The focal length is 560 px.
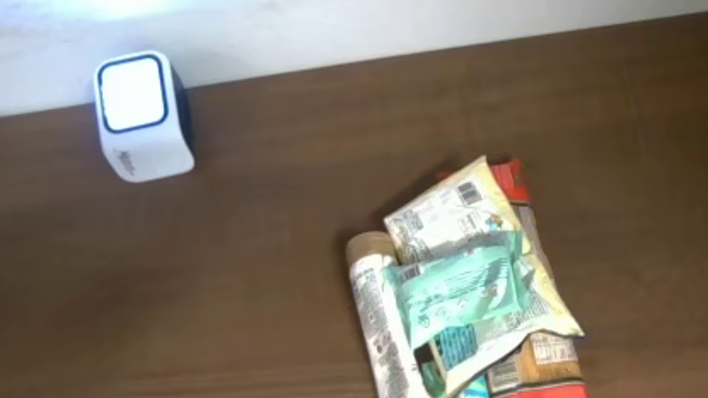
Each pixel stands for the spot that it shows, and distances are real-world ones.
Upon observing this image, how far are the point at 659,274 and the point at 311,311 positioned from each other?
348 mm

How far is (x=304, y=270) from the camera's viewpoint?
584mm

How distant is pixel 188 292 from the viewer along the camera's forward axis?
59.3 centimetres

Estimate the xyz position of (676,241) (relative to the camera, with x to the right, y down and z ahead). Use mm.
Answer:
(328, 43, 534)

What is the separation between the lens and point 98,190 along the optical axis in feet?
2.262

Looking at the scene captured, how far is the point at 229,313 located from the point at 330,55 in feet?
1.161

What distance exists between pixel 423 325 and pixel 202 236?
0.291m

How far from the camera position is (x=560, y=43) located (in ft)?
2.306

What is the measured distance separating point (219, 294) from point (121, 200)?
0.613ft

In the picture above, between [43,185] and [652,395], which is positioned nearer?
[652,395]

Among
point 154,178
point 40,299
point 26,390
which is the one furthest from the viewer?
point 154,178

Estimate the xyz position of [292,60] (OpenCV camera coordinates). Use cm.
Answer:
(-7.7, -17.6, 73.3)

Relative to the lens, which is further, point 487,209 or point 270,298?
point 270,298

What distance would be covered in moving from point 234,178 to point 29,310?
258 millimetres

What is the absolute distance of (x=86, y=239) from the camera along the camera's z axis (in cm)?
65.2

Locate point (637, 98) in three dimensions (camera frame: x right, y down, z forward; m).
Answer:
(0.336, -0.120, 0.639)

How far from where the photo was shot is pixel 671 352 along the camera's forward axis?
477mm

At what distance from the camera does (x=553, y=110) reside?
647 mm

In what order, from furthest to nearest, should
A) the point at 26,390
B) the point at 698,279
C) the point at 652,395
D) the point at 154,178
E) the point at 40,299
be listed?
the point at 154,178
the point at 40,299
the point at 26,390
the point at 698,279
the point at 652,395

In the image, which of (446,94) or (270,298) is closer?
(270,298)

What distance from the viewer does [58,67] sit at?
0.724 m

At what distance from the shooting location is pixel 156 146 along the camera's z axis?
0.642 meters

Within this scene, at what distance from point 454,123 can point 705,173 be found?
0.281m
